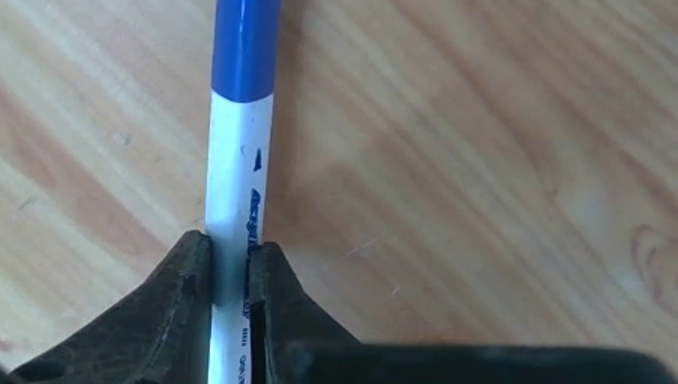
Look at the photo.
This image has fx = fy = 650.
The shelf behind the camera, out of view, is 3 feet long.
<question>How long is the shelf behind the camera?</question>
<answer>The shelf behind the camera is 3 feet long.</answer>
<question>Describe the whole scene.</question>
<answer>A dark gripper reaches in from the bottom of the view, with its two jaws closed around a white marker that has a blue end. Behind it is a light brown surface with diagonal wood grain and a few small scratches.</answer>
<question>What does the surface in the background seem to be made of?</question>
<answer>It seems to be made of wood, or something with a wood-grain finish.</answer>
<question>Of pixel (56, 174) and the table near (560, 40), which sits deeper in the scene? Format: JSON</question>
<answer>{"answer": "pixel (56, 174)"}</answer>
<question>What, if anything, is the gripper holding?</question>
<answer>A white and blue marker</answer>
